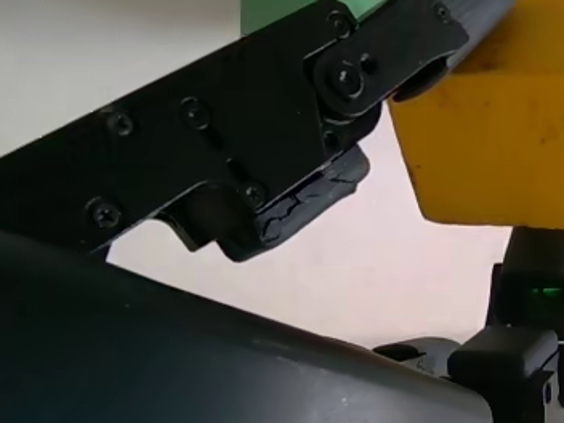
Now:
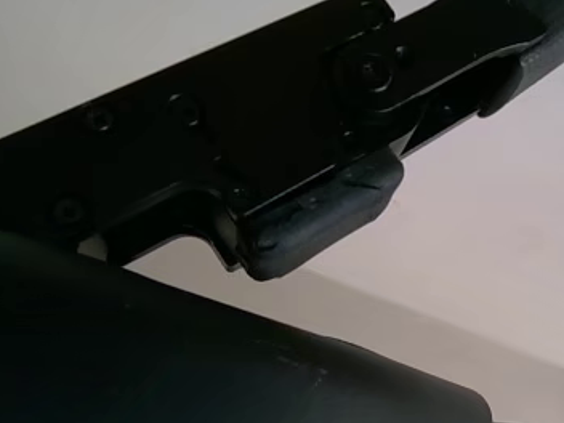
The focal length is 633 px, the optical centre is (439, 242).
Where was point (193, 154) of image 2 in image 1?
on the gripper
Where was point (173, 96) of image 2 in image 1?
on the gripper
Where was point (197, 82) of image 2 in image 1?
on the gripper
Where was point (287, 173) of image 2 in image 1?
on the gripper
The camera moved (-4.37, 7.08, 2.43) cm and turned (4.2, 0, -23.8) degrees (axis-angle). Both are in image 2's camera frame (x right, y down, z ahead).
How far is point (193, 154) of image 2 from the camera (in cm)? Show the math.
In image 1: it moves with the camera, so can't triangulate
Depth by eye ~ 7.8 cm
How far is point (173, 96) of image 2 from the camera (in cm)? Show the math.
In image 1: it moves with the camera, so can't triangulate
Depth by eye ~ 7.8 cm
